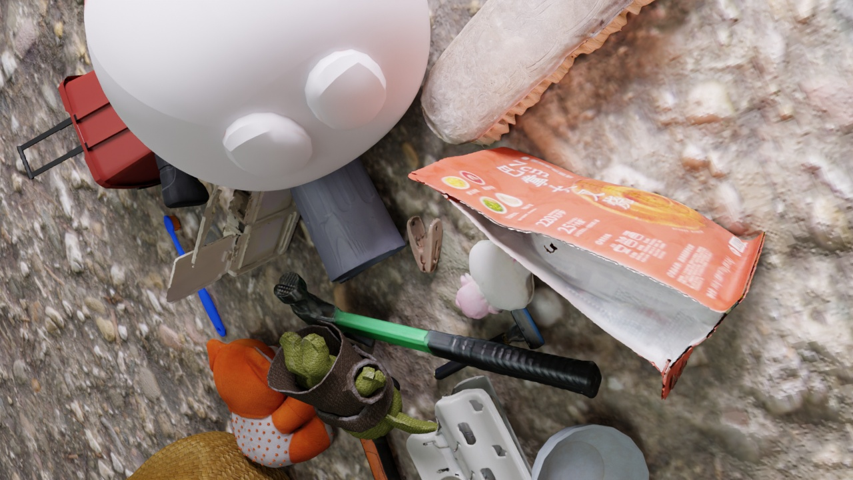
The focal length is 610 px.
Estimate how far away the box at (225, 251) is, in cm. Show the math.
Endpoints: (171, 272), (299, 218)
True span ≈ 14.4 cm
Span in the image = √((299 - 171)² + (272 - 218)²) = 139 px
Distance from the camera = focal length × true span / span in the image = 610 × 14.4 / 139 = 63.2 cm
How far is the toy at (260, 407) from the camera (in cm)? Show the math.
Endpoints: (213, 339), (302, 462)
True span ≈ 18.9 cm
Span in the image = √((302 - 213)² + (462 - 339)²) = 152 px
Distance from the camera = focal length × true span / span in the image = 610 × 18.9 / 152 = 75.8 cm
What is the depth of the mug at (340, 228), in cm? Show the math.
Endpoints: (324, 176), (369, 267)
True span ≈ 10.6 cm
Span in the image = √((369 - 324)² + (267 - 176)²) = 102 px
Distance from the camera = focal length × true span / span in the image = 610 × 10.6 / 102 = 63.4 cm
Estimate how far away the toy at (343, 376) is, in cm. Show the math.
Endpoints: (283, 345), (424, 432)
True span ≈ 16.7 cm
Span in the image = √((424 - 283)² + (432 - 345)²) = 166 px
Distance from the camera = focal length × true span / span in the image = 610 × 16.7 / 166 = 61.4 cm
